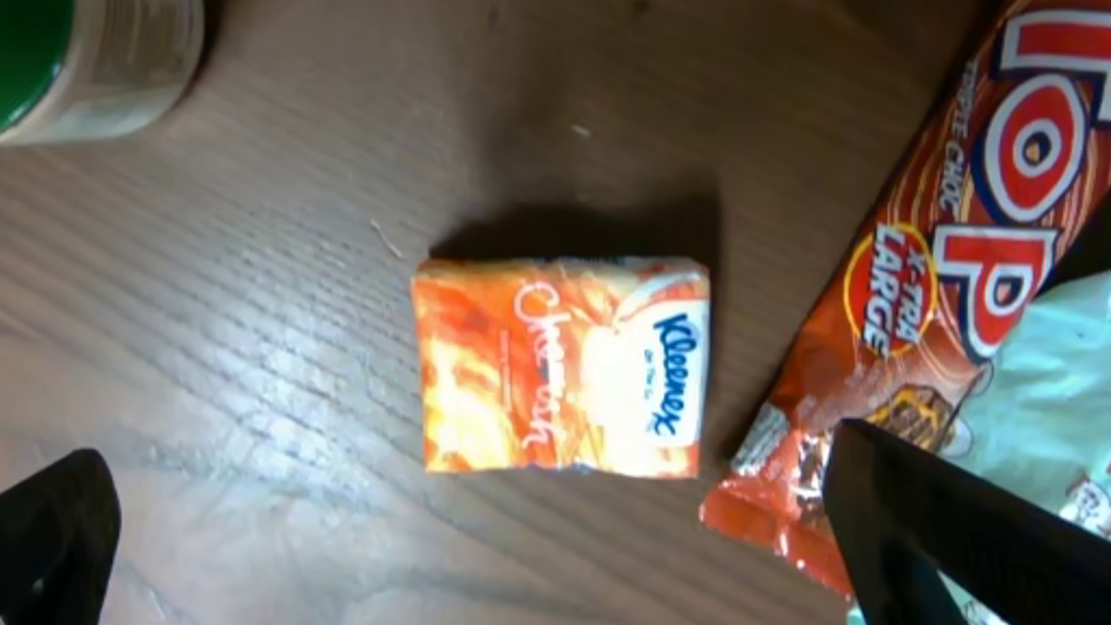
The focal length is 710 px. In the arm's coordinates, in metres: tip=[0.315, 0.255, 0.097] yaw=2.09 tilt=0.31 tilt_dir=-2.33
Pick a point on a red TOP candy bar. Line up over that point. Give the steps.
Red TOP candy bar: at (971, 226)
Going straight down, the gripper lands at: (483, 347)
Error right in the image ~ 0.111 m
Error up in the image ~ 0.030 m
Image right, in the arm's axes = (cos(yaw), sin(yaw)) = (cos(2.09), sin(2.09)) = (-0.496, 0.868)
Image up, in the arm's axes = (-sin(yaw), cos(yaw)) = (-0.868, -0.496)
Move = error right * image right + error up * image up = 0.111 * (-0.496, 0.868) + 0.030 * (-0.868, -0.496) = (-0.081, 0.081) m
Goal = tip + move = (0.315, 0.255) + (-0.081, 0.081) = (0.234, 0.336) m
Length of the move = sqrt((-0.081)**2 + 0.081**2) = 0.115 m
Lined up to begin with (within 0.02 m)? 0.115 >= 0.02, so no
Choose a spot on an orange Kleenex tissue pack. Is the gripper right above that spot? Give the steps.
Orange Kleenex tissue pack: at (563, 365)
Going straight down, the gripper lands at: (483, 347)
Error right in the image ~ 0.019 m
Error up in the image ~ -0.004 m
Image right, in the arm's axes = (cos(yaw), sin(yaw)) = (cos(2.09), sin(2.09)) = (-0.496, 0.868)
Image up, in the arm's axes = (-sin(yaw), cos(yaw)) = (-0.868, -0.496)
Move = error right * image right + error up * image up = 0.019 * (-0.496, 0.868) + (-0.004) * (-0.868, -0.496) = (-0.006, 0.018) m
Goal = tip + move = (0.315, 0.255) + (-0.006, 0.018) = (0.309, 0.273) m
Length of the move = sqrt((-0.006)**2 + 0.018**2) = 0.019 m
Lined up (within 0.02 m)? 0.019 < 0.02, so yes
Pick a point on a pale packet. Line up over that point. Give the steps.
Pale packet: at (1079, 396)
Going straight down, the gripper lands at: (483, 347)
Error right in the image ~ 0.138 m
Error up in the image ~ -0.009 m
Image right, in the arm's axes = (cos(yaw), sin(yaw)) = (cos(2.09), sin(2.09)) = (-0.496, 0.868)
Image up, in the arm's axes = (-sin(yaw), cos(yaw)) = (-0.868, -0.496)
Move = error right * image right + error up * image up = 0.138 * (-0.496, 0.868) + (-0.009) * (-0.868, -0.496) = (-0.061, 0.124) m
Goal = tip + move = (0.315, 0.255) + (-0.061, 0.124) = (0.254, 0.379) m
Length of the move = sqrt((-0.061)**2 + 0.124**2) = 0.138 m
Lined up to begin with (within 0.02 m)? 0.138 >= 0.02, so no
